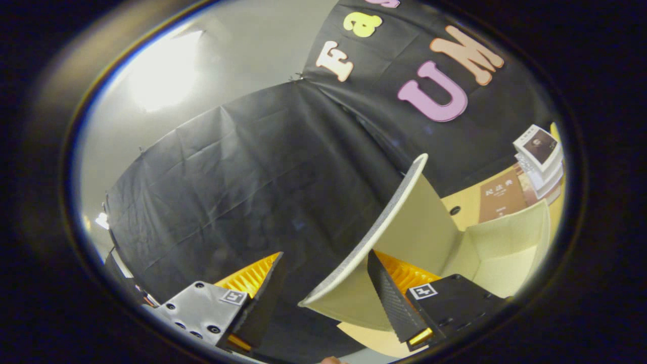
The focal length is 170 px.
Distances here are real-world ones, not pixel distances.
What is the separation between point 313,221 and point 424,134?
795mm

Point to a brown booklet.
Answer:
[503,200]

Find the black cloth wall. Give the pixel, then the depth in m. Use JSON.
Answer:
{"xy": [263, 177], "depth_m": 0.689}

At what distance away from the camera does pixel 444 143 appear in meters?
0.71

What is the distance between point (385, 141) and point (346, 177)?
15.70 inches

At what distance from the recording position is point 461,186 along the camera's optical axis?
0.73m

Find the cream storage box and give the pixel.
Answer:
(510, 243)

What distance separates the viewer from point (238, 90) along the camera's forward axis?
0.96 meters

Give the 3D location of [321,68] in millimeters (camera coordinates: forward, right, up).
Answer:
(959, -47, 1061)

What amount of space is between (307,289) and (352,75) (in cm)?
139.2

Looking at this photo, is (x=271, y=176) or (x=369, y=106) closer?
(x=271, y=176)

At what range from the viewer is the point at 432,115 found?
2.215ft

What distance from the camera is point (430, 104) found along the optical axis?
643mm

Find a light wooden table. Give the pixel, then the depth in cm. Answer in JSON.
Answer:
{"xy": [467, 207], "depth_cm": 48.3}

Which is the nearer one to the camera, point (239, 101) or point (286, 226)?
point (286, 226)

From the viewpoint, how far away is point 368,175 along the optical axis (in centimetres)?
92.1

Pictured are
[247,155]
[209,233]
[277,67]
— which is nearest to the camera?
[209,233]

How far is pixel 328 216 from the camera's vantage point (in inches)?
28.75

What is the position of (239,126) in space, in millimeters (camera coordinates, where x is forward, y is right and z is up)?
(737, -471, 382)

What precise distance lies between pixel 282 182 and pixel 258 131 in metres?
0.34

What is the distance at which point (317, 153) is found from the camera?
839 millimetres
